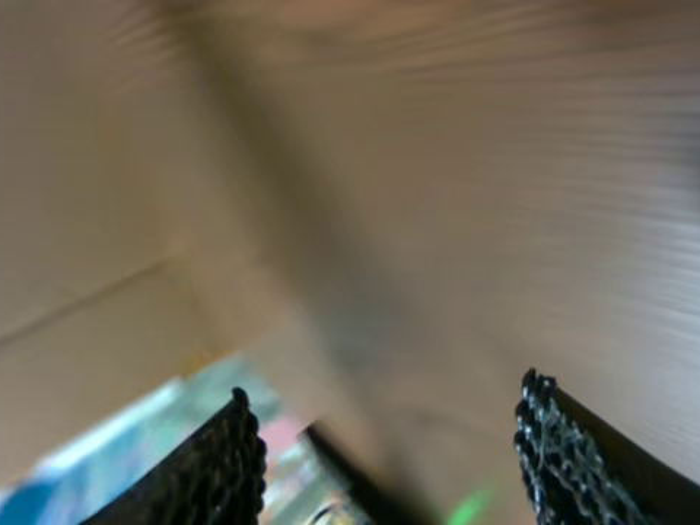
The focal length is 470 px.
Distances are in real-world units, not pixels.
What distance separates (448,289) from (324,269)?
9.3 cm

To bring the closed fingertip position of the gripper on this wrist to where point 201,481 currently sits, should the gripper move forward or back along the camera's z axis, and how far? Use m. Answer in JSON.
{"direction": "back", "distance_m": 0.021}

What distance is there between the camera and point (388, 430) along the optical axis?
11.83 inches

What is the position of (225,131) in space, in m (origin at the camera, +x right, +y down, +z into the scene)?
(-0.068, -0.072, 0.264)

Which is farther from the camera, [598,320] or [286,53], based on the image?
[286,53]

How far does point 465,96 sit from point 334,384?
9.98 inches

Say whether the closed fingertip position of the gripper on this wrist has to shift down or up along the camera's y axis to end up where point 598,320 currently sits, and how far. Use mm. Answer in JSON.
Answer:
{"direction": "up", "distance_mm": 19}

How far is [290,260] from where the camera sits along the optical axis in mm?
282

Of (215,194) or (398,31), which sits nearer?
(398,31)

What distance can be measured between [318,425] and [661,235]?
1.268 ft

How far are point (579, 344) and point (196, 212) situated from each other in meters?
0.334

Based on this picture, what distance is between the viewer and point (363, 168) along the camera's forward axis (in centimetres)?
17.7

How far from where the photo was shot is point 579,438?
6.8 cm

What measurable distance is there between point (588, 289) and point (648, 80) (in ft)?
0.182

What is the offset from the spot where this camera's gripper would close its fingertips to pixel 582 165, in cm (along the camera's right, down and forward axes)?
(4.9, -5.7, 1.2)

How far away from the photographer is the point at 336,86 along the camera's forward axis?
166mm

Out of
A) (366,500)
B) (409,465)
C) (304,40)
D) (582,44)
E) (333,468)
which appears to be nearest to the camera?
(582,44)

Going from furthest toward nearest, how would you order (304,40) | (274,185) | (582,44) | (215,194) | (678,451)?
(215,194) → (274,185) → (304,40) → (678,451) → (582,44)

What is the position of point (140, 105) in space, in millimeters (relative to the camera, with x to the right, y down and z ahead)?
(-161, -121, 372)

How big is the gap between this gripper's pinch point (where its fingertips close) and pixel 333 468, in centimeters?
41.9

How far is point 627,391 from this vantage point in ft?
0.423

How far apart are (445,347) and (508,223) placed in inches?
3.03

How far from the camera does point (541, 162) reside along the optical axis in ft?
0.379

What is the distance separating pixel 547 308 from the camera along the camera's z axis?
0.453 feet

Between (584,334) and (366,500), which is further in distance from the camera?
(366,500)

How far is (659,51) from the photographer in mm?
84

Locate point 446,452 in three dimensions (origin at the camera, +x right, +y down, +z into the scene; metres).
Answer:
(0.051, 0.100, 0.246)
